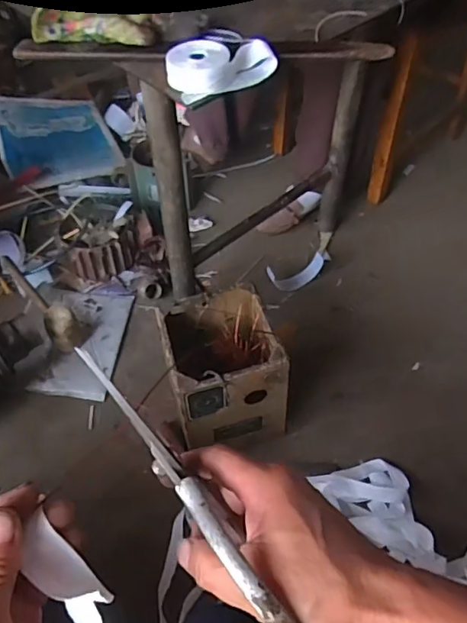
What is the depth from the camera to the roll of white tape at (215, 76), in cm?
60.2
